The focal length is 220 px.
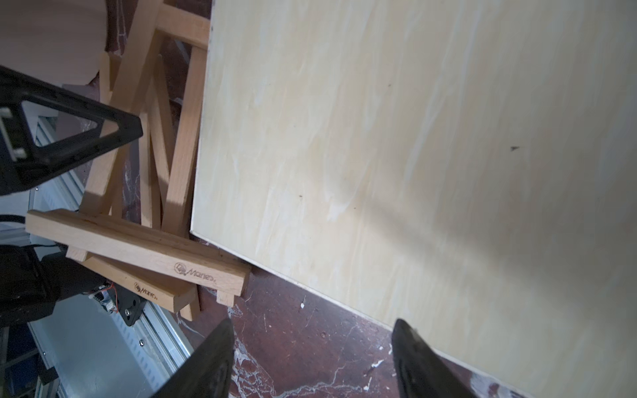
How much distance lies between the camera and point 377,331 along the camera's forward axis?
181 millimetres

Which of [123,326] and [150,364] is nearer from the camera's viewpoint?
[150,364]

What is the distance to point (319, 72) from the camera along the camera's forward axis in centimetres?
14.4

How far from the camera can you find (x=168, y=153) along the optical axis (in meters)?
0.236

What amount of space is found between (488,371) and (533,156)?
11.8 cm

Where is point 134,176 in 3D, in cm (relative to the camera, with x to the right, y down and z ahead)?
(-24.3, -3.1, 30.7)

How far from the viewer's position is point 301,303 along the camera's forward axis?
0.211 metres

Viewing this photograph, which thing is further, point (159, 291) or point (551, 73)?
point (159, 291)

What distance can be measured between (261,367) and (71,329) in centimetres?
51.0

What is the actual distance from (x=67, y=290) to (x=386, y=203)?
43.0 centimetres

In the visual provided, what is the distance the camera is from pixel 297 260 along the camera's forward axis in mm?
172

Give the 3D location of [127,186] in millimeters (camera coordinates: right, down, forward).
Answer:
(-262, -18, 318)

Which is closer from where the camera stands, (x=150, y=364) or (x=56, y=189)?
(x=150, y=364)

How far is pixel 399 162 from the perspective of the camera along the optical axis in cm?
13.4

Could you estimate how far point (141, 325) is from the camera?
0.341 m

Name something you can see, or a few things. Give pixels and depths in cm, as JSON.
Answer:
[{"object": "easels", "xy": [138, 248], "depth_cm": 19.4}]

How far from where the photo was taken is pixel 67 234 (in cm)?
19.2

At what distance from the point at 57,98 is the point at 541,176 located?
277 millimetres
